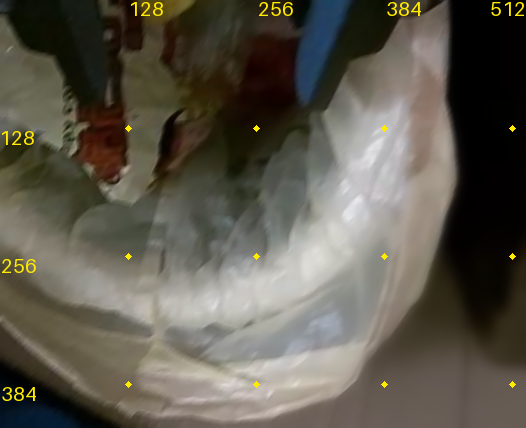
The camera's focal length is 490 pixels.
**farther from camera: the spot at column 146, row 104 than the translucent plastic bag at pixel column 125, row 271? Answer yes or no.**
no

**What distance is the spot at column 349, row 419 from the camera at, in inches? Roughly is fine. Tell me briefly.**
The spot at column 349, row 419 sits about 9 inches away.

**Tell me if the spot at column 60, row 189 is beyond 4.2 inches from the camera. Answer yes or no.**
yes

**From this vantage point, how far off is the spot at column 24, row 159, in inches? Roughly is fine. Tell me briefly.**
The depth is 9 inches.

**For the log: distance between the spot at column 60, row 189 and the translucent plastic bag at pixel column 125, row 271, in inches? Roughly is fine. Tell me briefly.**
2 inches or so.

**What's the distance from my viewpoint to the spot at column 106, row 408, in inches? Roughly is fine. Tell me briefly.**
The spot at column 106, row 408 sits about 9 inches away.

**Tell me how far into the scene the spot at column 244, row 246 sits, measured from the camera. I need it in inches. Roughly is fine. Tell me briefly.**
Roughly 8 inches from the viewpoint.

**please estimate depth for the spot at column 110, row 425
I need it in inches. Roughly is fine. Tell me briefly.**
The depth is 9 inches.

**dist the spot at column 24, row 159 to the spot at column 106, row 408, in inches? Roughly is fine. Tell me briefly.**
I'd say 5 inches.

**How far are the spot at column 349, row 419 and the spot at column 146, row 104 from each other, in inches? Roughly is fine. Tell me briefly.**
About 7 inches.

